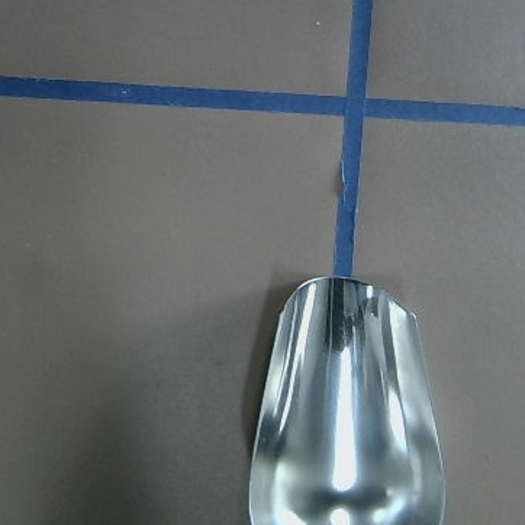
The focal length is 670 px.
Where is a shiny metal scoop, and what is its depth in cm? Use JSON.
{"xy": [347, 441], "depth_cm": 33.3}
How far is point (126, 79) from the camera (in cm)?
33.9
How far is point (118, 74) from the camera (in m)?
0.338
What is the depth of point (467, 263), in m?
0.357
